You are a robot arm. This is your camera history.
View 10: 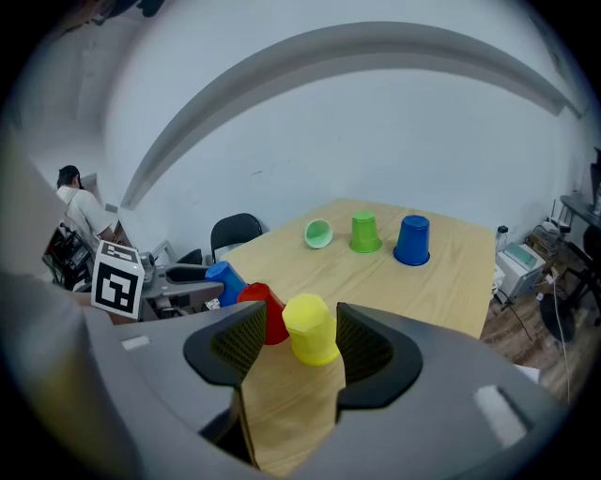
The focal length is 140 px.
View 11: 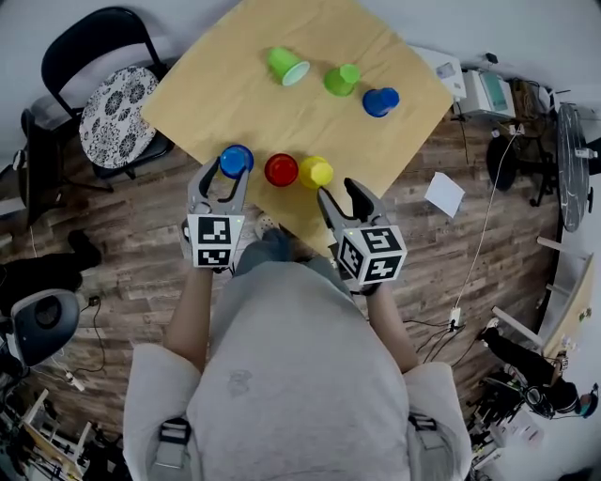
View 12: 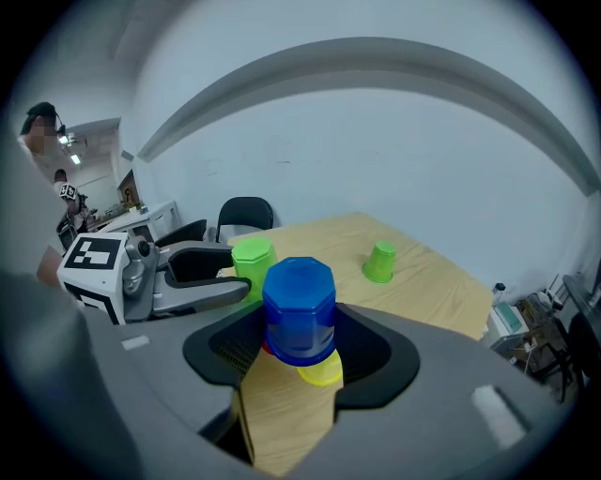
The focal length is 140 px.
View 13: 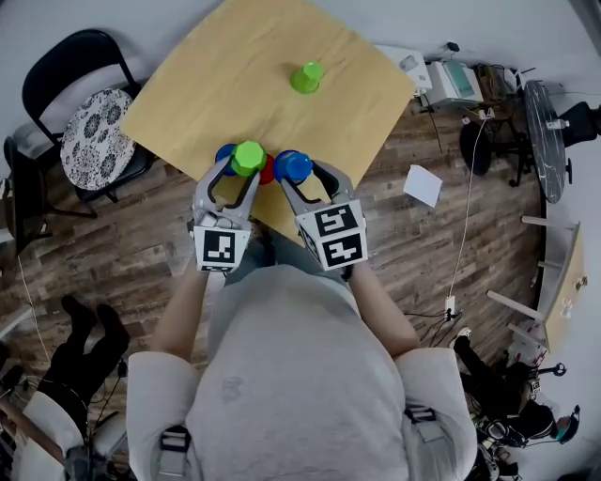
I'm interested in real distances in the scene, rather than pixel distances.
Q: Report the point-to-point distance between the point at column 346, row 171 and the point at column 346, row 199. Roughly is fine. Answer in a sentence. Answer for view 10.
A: Taking depth into account, the point at column 346, row 171 and the point at column 346, row 199 are 13 cm apart.
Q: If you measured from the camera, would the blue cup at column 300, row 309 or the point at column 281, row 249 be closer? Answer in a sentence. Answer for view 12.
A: Of the blue cup at column 300, row 309 and the point at column 281, row 249, the one in front from the camera's view is the blue cup at column 300, row 309.
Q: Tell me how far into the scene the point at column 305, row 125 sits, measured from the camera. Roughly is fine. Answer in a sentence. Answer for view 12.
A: Relative to the camera, the point at column 305, row 125 sits at a depth of 58 cm.
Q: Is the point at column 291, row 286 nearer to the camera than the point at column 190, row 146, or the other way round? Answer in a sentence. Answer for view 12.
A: Comparing how far the point at column 190, row 146 and the point at column 291, row 286 are from the camera, the nearer is the point at column 291, row 286.
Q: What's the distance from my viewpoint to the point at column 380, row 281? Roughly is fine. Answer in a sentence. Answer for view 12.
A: From the lens, the point at column 380, row 281 is about 28 cm away.
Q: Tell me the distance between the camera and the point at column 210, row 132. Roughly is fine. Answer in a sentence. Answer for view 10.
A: The distance from the camera to the point at column 210, row 132 is 65 cm.
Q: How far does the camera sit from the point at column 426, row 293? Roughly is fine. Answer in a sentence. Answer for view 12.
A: Relative to the camera, the point at column 426, row 293 sits at a depth of 23 cm.
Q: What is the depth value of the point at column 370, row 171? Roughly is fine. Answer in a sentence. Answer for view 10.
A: From the lens, the point at column 370, row 171 is about 59 cm away.
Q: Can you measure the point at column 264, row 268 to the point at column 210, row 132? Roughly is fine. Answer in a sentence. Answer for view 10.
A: Between the point at column 264, row 268 and the point at column 210, row 132, the distance is 88 cm.
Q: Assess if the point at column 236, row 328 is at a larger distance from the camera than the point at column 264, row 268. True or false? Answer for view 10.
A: False
